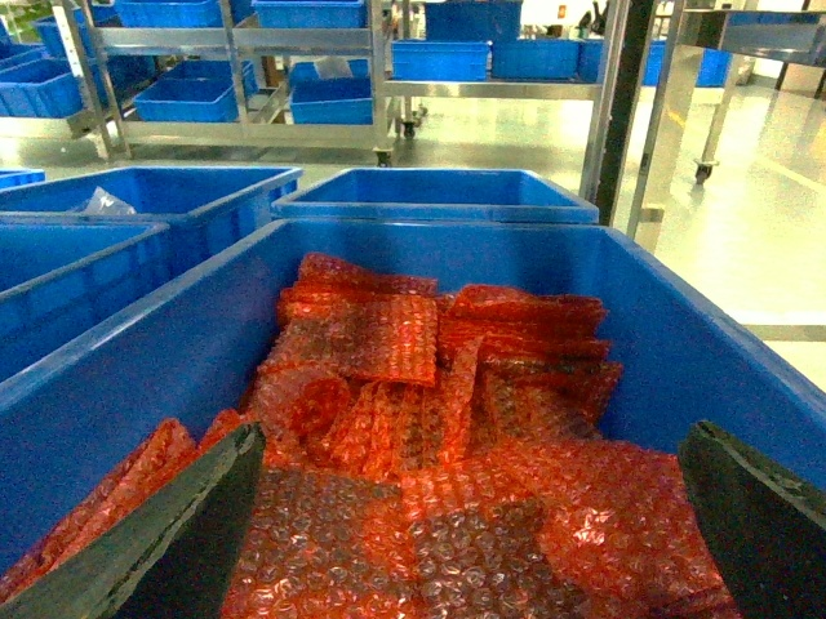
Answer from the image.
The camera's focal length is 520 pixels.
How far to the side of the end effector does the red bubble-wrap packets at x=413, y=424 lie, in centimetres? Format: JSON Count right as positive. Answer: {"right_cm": -1.8}
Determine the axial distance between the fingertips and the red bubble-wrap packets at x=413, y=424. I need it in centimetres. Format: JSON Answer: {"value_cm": 18.8}
